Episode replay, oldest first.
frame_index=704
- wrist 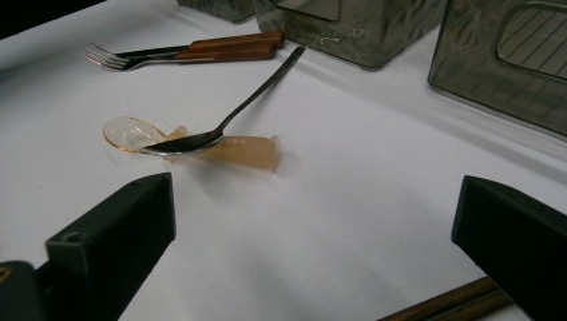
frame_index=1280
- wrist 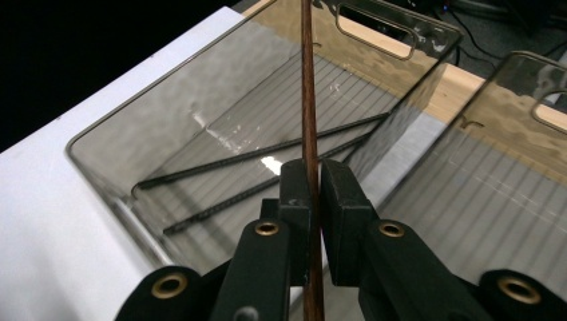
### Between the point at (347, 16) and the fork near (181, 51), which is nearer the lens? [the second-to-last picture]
the point at (347, 16)

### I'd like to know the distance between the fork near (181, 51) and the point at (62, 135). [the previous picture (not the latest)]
about 12.7 cm

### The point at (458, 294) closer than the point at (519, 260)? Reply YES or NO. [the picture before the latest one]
NO

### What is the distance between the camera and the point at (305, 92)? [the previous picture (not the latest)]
about 22.2 cm

